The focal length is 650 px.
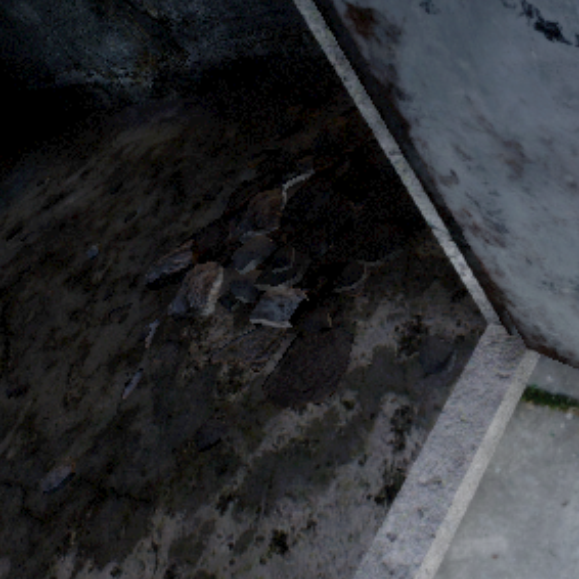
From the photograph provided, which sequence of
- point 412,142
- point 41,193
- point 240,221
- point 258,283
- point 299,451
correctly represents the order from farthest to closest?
point 41,193 → point 240,221 → point 258,283 → point 299,451 → point 412,142

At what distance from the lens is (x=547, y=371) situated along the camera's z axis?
7.81ft

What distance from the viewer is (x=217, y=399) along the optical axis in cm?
316

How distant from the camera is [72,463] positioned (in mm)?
3444

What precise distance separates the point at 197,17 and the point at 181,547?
13.2 feet

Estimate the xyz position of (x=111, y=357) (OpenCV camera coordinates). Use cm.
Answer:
(-103, 38, 394)

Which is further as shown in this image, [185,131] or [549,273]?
[185,131]

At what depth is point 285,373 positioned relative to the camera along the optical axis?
118 inches

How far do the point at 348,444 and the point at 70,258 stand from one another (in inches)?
134

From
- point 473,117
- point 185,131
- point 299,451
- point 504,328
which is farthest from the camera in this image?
point 185,131

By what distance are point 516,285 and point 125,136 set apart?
527 centimetres

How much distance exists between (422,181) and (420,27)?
2.16 ft

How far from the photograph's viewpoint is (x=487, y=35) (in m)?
1.25

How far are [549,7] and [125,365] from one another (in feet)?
10.4

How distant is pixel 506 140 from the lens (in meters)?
1.47

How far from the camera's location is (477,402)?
2348 mm

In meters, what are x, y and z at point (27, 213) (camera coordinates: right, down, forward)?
(-2.55, -0.76, 6.55)

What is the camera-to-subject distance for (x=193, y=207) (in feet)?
15.2

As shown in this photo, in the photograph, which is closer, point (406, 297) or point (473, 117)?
point (473, 117)

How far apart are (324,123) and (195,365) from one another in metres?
1.81

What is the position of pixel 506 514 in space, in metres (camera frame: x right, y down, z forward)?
(0.71, 0.73, 2.14)

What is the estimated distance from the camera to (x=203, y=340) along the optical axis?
3.53 m
